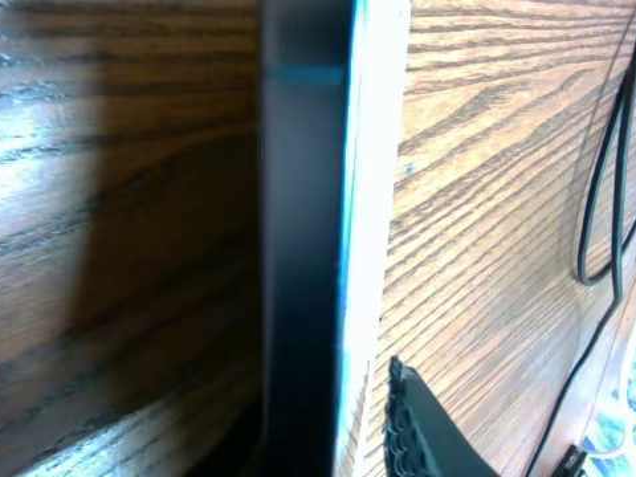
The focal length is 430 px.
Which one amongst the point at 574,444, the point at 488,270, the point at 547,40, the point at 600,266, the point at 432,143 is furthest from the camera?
the point at 574,444

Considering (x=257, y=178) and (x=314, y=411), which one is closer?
(x=314, y=411)

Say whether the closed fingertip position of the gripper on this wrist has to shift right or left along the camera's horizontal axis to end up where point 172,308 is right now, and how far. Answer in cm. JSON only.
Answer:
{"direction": "left", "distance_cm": 3.0}

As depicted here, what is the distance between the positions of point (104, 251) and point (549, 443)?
0.467m

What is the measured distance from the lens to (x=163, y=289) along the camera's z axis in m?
0.081

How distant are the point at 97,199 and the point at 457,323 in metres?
0.148

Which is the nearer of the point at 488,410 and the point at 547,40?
the point at 547,40

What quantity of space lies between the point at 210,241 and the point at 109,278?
1.9 centimetres

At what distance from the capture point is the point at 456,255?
155 millimetres

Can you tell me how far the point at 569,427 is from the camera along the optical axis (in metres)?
0.467

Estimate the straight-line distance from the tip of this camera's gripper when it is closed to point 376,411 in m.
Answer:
0.068

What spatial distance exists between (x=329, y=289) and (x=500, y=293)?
6.33 inches

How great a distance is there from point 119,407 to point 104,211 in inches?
1.54

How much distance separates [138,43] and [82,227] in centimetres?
2.9

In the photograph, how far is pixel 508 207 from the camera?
0.565 feet

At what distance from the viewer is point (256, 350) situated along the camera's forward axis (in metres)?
0.102

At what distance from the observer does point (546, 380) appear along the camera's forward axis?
0.320 metres

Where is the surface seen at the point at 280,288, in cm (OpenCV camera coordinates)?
(-0.5, 0.7, 6.2)

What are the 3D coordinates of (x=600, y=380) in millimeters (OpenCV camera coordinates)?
(356, 179, 525)

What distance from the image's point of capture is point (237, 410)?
10.4 centimetres

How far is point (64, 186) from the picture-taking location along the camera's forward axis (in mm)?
65

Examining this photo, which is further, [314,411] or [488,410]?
[488,410]

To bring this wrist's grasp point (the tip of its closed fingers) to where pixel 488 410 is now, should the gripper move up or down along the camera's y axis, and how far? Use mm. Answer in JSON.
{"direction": "down", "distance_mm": 65}

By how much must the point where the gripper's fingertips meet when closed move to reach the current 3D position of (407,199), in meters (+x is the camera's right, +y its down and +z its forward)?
(0.024, -0.045, 0.028)

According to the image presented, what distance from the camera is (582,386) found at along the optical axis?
1.413 feet

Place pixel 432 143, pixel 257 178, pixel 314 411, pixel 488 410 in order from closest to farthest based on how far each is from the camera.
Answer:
pixel 314 411
pixel 257 178
pixel 432 143
pixel 488 410

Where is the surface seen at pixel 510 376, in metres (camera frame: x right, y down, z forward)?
(0.116, 0.083, 0.253)
